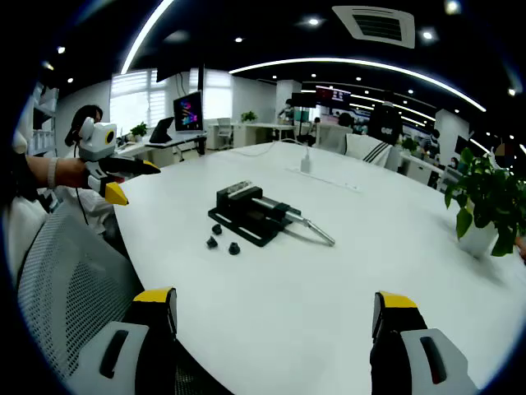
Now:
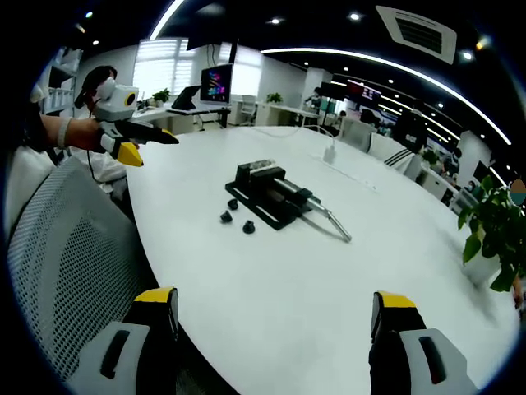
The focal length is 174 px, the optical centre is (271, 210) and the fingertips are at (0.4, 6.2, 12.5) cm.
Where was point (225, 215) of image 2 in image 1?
[211, 241]
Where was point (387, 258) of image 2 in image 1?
[376, 254]
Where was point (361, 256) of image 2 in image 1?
[348, 257]
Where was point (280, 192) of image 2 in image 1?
[259, 211]
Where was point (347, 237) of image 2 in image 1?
[330, 241]
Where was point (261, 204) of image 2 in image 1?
[243, 225]
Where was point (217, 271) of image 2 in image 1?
[209, 294]
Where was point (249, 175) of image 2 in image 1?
[228, 199]
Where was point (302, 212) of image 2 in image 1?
[283, 226]
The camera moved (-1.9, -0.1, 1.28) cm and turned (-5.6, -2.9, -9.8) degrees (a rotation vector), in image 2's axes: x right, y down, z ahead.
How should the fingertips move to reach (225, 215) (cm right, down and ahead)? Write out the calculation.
Match in image 1: (211, 241)
Lens distortion: small
Corrected for the turn = (211, 241) rotated by (5.6, 2.9, 9.8) degrees = (218, 214)
Parallax in x = 218 - 225 = -7 px, too small to triangulate
Depth ~ 25.8 cm
Right of the camera ~ -7.0 cm
Down from the camera ~ 0.9 cm
Offset = (right, down, depth) - fingertips = (-7.0, 0.9, 25.8) - (0.4, 6.2, 12.5) = (-7.4, -5.3, 13.3) cm
Is that point where the fingertips would close? no
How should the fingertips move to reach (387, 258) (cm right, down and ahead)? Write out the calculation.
Match in image 1: (376, 254)
Lens distortion: too large to triangulate
Depth ~ 25.4 cm
Right of the camera ~ 20.8 cm
Down from the camera ~ 8.7 cm
Offset = (right, down, depth) - fingertips = (20.8, 8.7, 25.4) - (0.4, 6.2, 12.5) = (20.4, 2.5, 12.9) cm
Is that point where the fingertips would close? no
